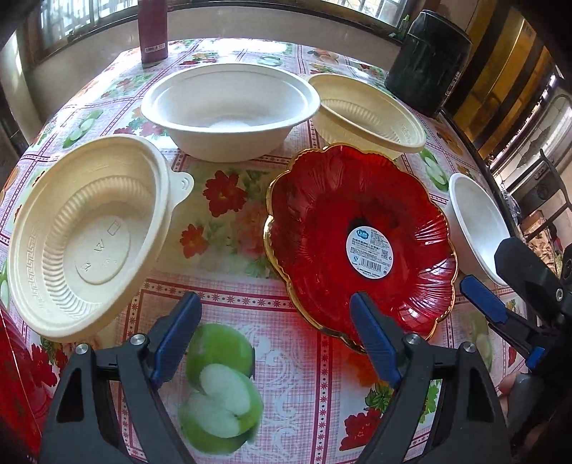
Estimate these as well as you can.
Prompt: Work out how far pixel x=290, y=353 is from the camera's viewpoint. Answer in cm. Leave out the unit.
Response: 11.9

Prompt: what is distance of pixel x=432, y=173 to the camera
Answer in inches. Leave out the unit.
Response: 9.3

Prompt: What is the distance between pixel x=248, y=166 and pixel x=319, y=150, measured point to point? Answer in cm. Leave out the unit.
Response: 6.1

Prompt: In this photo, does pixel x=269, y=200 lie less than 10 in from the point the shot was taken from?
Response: Yes

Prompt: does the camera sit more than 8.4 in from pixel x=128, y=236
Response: No

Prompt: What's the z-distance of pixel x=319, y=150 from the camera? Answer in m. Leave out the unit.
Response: 0.166

